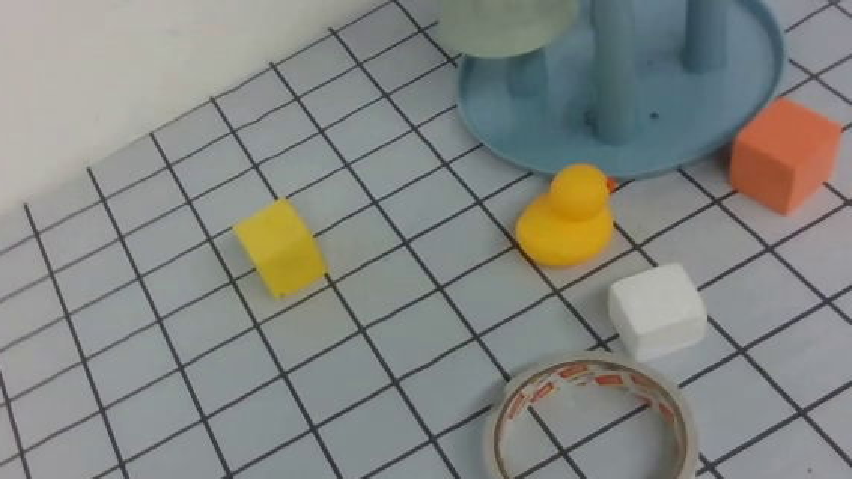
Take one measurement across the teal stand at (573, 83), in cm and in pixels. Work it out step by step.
Real size ≈ 18.8 cm
Edges: (459, 83), (778, 83)
Size in pixels = 778 - 459 = 319 px
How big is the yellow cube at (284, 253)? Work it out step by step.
Real size ≈ 4.7 cm
Edges: (260, 212), (303, 285)
Size in pixels = √((303 - 260)² + (285 - 212)²) = 85 px
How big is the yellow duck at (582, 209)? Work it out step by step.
Real size ≈ 5.6 cm
Edges: (535, 261), (609, 180)
Size in pixels = √((609 - 535)² + (261 - 180)²) = 110 px
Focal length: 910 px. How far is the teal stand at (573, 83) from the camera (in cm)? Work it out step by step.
Distance from the camera = focal length · real size / size in pixels = 910 · 18.8 / 319 = 53.6 cm
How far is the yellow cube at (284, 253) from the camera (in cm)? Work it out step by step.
Distance from the camera = focal length · real size / size in pixels = 910 · 4.7 / 85 = 50.3 cm
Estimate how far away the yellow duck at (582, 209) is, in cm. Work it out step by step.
Distance from the camera = focal length · real size / size in pixels = 910 · 5.6 / 110 = 46.3 cm
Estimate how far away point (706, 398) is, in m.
0.43
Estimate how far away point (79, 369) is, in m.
0.53
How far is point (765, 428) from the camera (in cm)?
41.2
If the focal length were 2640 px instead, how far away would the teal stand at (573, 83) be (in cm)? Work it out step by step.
Distance from the camera = focal length · real size / size in pixels = 2640 · 18.8 / 319 = 155.6 cm
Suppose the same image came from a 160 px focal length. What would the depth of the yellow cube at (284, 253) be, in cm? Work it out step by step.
Distance from the camera = focal length · real size / size in pixels = 160 · 4.7 / 85 = 8.8 cm
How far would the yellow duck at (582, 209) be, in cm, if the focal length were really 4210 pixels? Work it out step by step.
Distance from the camera = focal length · real size / size in pixels = 4210 · 5.6 / 110 = 214.3 cm
